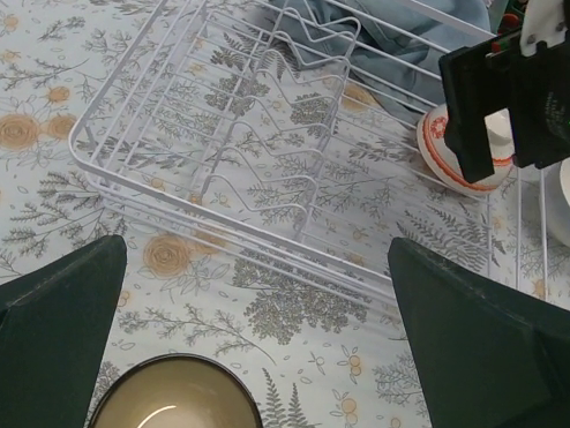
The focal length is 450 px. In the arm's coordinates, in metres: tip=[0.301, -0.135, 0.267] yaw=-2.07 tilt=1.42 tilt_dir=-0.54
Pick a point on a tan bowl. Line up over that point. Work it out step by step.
Tan bowl: pixel (179, 411)
Going straight down, the gripper lands at: (186, 355)
Offset right in the image ≈ 0.004 m
Offset up in the image ≈ -0.030 m
Image right, in the arm's axes = (cos(yaw), sin(yaw)) = (cos(-2.07), sin(-2.07)) = (-0.479, -0.878)
Image up, in the arm's axes = (-sin(yaw), cos(yaw)) = (0.878, -0.479)
Move = offset right × image right + offset up × image up = 0.004 × (-0.479, -0.878) + (-0.030) × (0.878, -0.479) = (-0.028, 0.011) m
Target = tip + move = (0.301, -0.135) + (-0.028, 0.011) = (0.273, -0.124) m
Length of the move = √((-0.028)² + 0.011²) = 0.030 m
Lined up before moving (within 0.02 m)? 0.030 ≥ 0.02, so no
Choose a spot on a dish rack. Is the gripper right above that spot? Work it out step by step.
Dish rack: pixel (196, 128)
Going straight down, the gripper lands at: (186, 355)
Offset right in the image ≈ -0.003 m
Offset up in the image ≈ 0.232 m
Image right, in the arm's axes = (cos(yaw), sin(yaw)) = (cos(-2.07), sin(-2.07)) = (-0.479, -0.878)
Image up, in the arm's axes = (-sin(yaw), cos(yaw)) = (0.878, -0.479)
Move = offset right × image right + offset up × image up = -0.003 × (-0.479, -0.878) + 0.232 × (0.878, -0.479) = (0.205, -0.108) m
Target = tip + move = (0.301, -0.135) + (0.205, -0.108) = (0.506, -0.243) m
Length of the move = √(0.205² + (-0.108)²) = 0.232 m
Lined up (within 0.02 m)? 0.232 ≥ 0.02, so no
